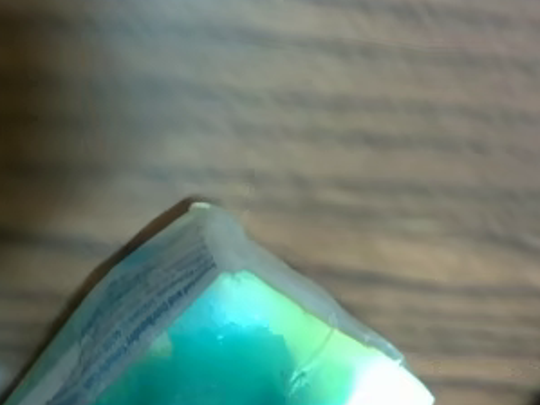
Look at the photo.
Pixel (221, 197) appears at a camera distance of 10.4 cm.
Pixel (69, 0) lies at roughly 8.6 cm from the camera.
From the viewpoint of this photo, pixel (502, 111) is 12.4 cm away.
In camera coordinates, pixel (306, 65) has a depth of 10.4 cm.
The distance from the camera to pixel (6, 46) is 8.3 cm.
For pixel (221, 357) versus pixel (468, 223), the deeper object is pixel (468, 223).
